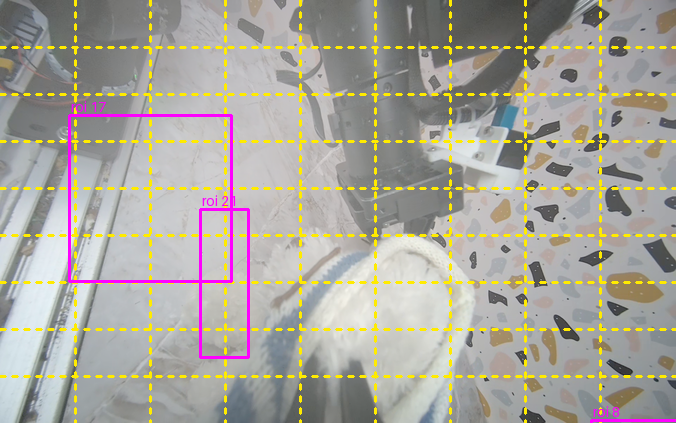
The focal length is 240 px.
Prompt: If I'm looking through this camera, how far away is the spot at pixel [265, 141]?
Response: 15.9 in.

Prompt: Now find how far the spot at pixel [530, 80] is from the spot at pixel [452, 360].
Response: 32.4 in.

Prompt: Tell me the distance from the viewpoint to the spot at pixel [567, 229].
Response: 21.2 in.

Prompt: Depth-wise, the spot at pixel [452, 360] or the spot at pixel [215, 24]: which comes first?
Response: The spot at pixel [452, 360].

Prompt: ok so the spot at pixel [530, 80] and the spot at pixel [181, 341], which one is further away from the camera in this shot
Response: The spot at pixel [530, 80].

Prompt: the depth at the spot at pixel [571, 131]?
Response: 22.1 in.

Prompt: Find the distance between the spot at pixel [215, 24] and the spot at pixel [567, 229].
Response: 32.7 in.

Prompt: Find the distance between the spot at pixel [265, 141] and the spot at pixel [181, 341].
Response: 11.3 in.

